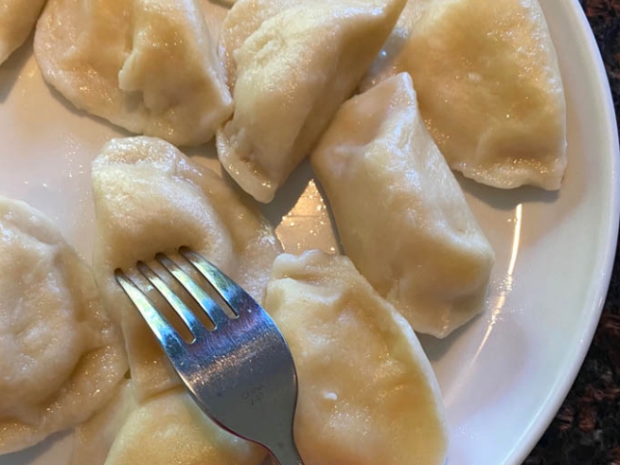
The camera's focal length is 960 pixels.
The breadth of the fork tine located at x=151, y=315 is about 0.004m.
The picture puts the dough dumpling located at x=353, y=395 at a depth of 0.280m.
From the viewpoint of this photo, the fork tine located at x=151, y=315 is 0.267m away.
